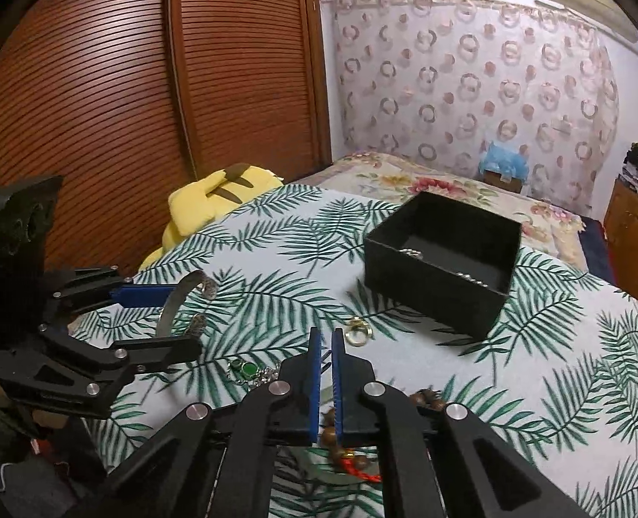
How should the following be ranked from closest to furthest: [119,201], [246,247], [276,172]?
[246,247]
[119,201]
[276,172]

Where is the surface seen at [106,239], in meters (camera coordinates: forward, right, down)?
(0.639, -0.682, -0.072)

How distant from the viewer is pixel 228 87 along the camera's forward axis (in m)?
0.80

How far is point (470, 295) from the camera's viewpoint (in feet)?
0.56

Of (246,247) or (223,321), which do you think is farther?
(246,247)

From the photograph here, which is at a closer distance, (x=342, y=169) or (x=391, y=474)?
(x=391, y=474)

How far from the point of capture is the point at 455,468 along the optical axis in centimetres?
4.4

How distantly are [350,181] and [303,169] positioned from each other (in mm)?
314

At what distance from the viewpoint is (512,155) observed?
1.43 metres

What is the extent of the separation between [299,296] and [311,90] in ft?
4.17

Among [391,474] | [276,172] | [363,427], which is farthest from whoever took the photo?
[276,172]

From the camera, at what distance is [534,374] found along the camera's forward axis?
146 mm

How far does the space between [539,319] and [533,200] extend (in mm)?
1190

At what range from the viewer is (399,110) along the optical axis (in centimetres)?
179.3

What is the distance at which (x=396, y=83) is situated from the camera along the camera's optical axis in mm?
1671

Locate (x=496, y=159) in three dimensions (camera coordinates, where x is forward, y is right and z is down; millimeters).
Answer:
(1500, 1283, -748)

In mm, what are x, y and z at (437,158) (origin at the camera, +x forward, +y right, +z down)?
(1839, 934, -812)

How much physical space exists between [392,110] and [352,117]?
0.39 m

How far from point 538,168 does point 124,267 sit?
8.073 ft

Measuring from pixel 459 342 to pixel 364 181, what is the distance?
3.473 feet

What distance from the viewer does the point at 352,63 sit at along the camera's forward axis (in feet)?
5.71

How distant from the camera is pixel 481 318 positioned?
172mm
